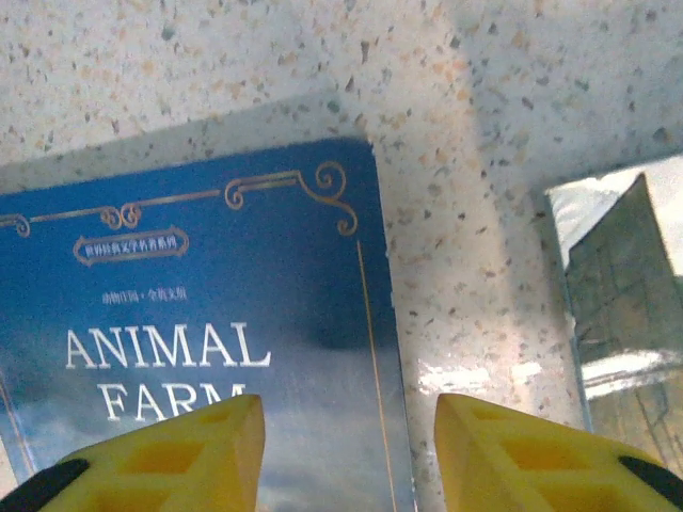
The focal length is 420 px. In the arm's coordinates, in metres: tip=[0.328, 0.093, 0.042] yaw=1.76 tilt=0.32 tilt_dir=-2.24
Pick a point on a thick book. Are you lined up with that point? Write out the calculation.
Thick book: pixel (169, 292)
Where the gripper would land: (364, 373)
Error right in the picture ≈ -0.056 m
Error up in the picture ≈ 0.020 m
Picture right, in the arm's axes = (cos(yaw), sin(yaw)) = (cos(1.76), sin(1.76)) = (-0.188, 0.982)
Picture up, in the arm's axes = (-sin(yaw), cos(yaw)) = (-0.982, -0.188)
Move = error right × picture right + error up × picture up = -0.056 × (-0.188, 0.982) + 0.020 × (-0.982, -0.188) = (-0.009, -0.059) m
New position = tip + move = (0.328, 0.093) + (-0.009, -0.059) = (0.319, 0.034) m
Length of the move = √((-0.009)² + (-0.059)²) = 0.060 m
Lined up (within 0.02 m)? 0.060 ≥ 0.02, so no
